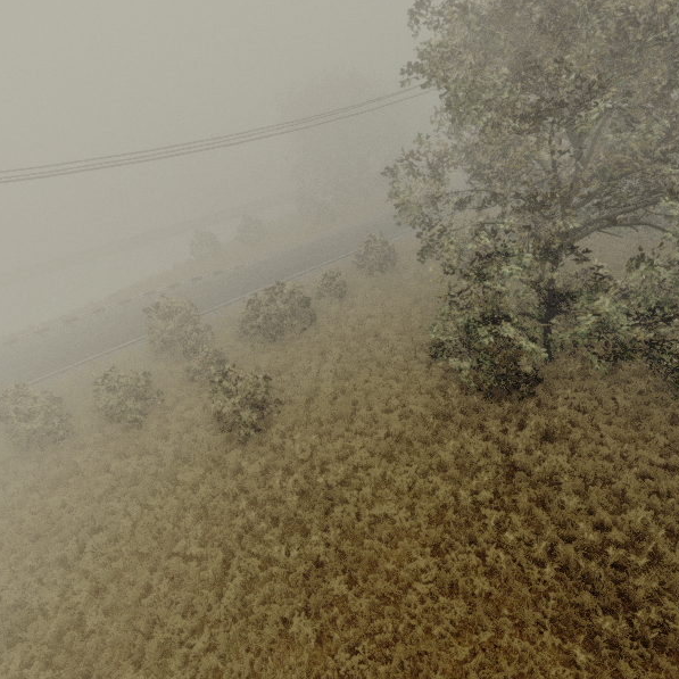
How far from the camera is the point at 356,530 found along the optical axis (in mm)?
11043

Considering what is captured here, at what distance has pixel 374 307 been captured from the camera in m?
22.8

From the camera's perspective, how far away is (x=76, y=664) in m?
9.05

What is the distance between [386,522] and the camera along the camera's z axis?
35.3 feet

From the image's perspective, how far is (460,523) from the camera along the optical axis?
35.3 ft

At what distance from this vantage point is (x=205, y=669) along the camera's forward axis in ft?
28.7

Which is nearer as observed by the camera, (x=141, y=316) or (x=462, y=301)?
(x=462, y=301)

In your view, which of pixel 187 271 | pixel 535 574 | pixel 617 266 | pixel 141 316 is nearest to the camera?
pixel 535 574

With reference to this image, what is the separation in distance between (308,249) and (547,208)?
26.9 m

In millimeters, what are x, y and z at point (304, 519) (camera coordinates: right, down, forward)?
(-1122, 5695, 11657)

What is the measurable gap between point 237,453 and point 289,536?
156 inches

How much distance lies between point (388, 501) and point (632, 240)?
78.5ft

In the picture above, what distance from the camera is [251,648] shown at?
9.13 metres

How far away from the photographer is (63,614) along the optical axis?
10116 mm

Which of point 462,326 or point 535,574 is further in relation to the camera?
point 462,326

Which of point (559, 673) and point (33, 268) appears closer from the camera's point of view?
point (559, 673)

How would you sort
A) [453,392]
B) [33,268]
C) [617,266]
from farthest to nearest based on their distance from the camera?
[33,268]
[617,266]
[453,392]

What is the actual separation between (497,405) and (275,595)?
959 cm

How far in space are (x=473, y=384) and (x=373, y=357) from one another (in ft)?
17.6

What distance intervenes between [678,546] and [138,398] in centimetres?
1990
